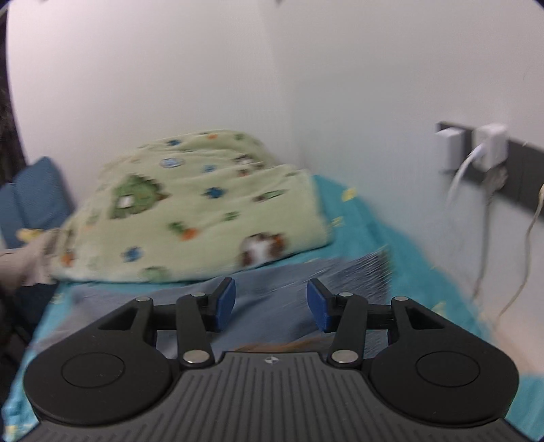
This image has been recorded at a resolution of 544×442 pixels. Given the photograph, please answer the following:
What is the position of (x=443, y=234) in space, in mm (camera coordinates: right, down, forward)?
(301, 23, 374)

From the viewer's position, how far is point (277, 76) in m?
1.03

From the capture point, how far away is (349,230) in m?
0.55

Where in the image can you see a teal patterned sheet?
(367, 217)

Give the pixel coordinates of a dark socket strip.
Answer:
(510, 177)

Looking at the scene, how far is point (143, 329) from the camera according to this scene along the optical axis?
0.06m

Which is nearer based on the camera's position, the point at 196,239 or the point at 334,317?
the point at 334,317

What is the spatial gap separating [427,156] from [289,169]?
1.583 ft

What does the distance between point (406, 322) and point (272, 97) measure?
1.17 m

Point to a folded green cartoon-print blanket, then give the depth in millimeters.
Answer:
(201,207), 633 millimeters

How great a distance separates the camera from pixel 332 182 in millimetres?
839

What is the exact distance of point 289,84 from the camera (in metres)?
0.94

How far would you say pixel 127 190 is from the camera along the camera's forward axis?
0.67 metres

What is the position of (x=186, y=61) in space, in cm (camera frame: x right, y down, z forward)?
(-38.5, -71.3, 92.3)

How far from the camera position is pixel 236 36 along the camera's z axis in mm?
917

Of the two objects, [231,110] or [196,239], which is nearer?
[196,239]

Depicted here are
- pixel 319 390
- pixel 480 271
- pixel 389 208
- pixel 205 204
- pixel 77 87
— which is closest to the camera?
pixel 319 390

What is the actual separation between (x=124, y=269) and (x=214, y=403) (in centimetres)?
63.5

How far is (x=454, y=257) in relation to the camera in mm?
354

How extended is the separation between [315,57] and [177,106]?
26.24 inches
